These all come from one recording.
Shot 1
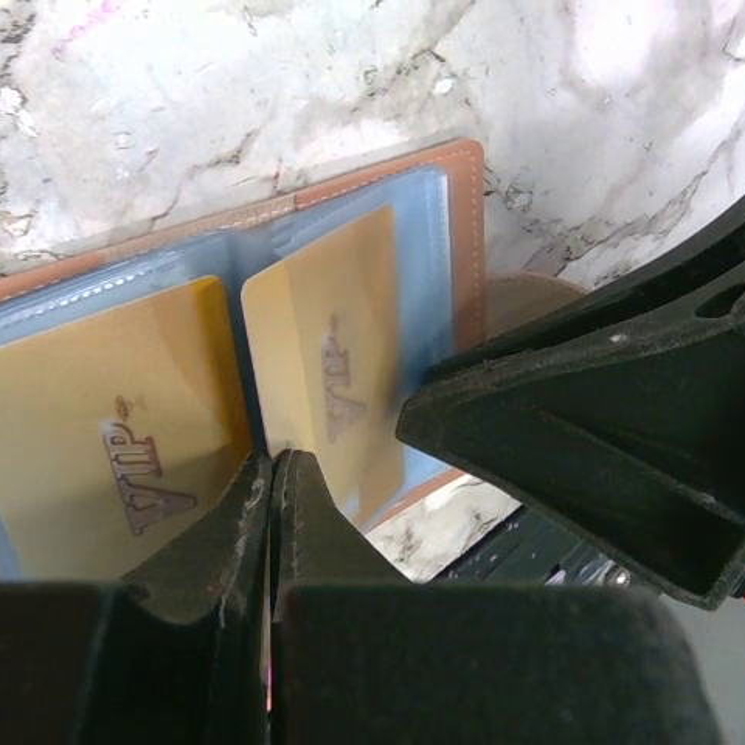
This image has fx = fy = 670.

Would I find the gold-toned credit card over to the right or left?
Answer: left
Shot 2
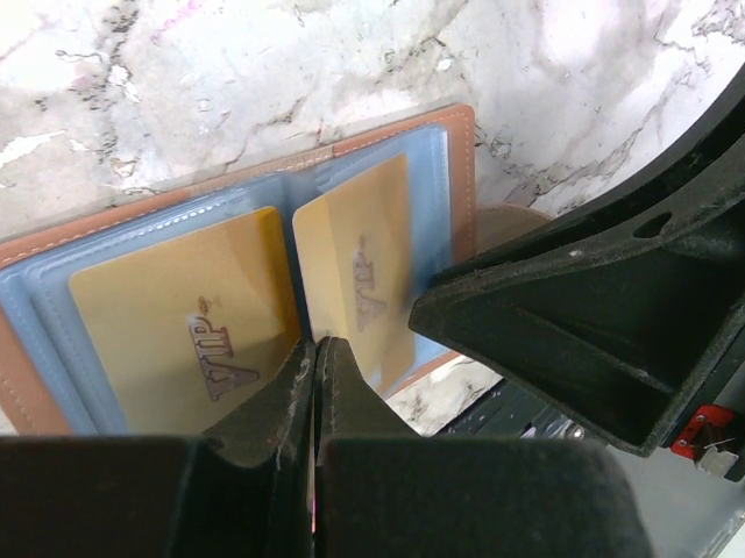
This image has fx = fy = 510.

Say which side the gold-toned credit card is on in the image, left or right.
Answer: left
